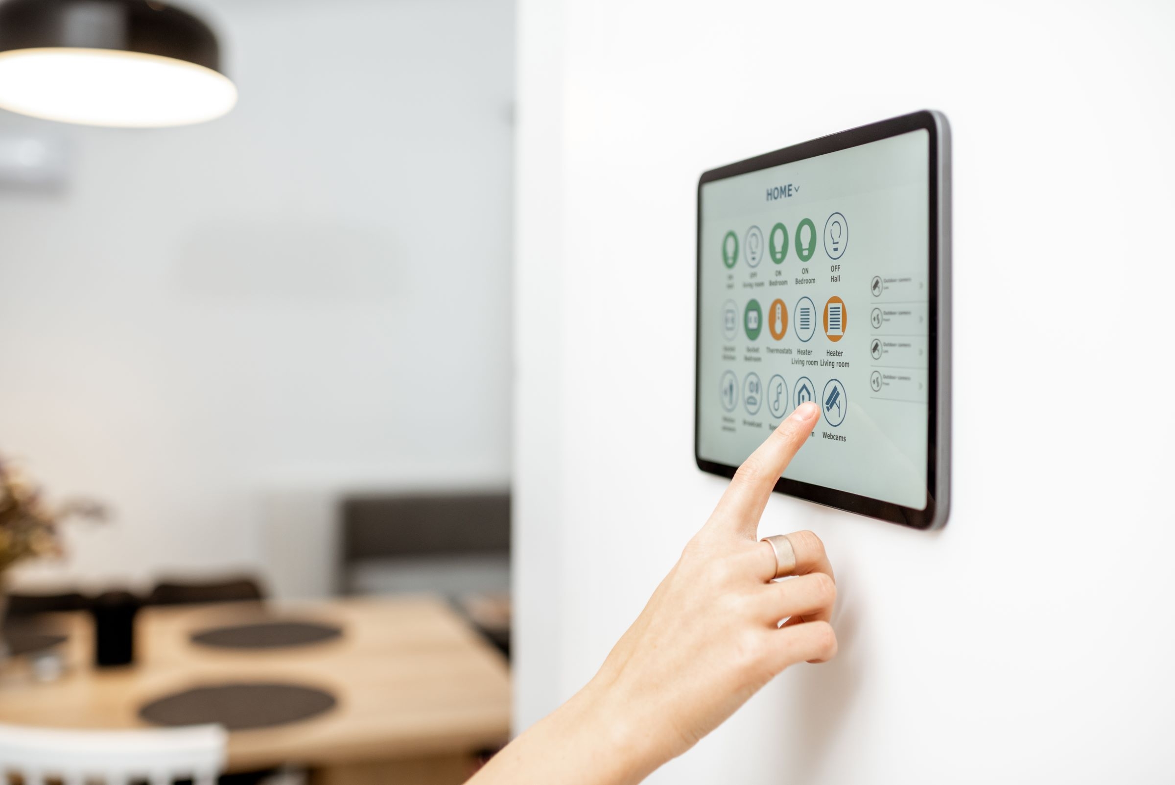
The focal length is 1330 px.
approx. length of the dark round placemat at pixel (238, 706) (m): 0.37
